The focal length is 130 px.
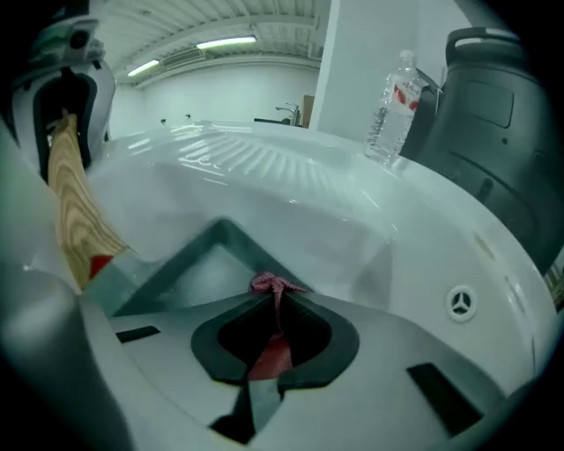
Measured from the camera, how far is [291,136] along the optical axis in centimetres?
24.4

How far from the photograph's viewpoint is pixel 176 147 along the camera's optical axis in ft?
0.427

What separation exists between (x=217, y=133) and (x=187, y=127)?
60 mm

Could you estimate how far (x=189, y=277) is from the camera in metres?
0.086

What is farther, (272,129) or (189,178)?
(272,129)

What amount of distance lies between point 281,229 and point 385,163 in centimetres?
24.1

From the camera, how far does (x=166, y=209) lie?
0.108 m

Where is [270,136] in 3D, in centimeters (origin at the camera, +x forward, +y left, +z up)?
(24.4, 2.0, 18.0)

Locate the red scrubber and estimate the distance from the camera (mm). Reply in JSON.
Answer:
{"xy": [275, 288], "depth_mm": 106}

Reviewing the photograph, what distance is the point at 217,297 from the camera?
89 millimetres

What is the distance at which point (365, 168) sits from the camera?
21.7 cm

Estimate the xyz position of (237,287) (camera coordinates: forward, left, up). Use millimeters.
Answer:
(100, 35, -53)

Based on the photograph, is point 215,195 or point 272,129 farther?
point 272,129

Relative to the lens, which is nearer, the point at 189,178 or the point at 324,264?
the point at 189,178

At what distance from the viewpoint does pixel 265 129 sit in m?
0.254

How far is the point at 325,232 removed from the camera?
0.133 m

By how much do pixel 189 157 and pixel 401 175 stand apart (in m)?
0.306

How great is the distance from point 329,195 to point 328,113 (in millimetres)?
279
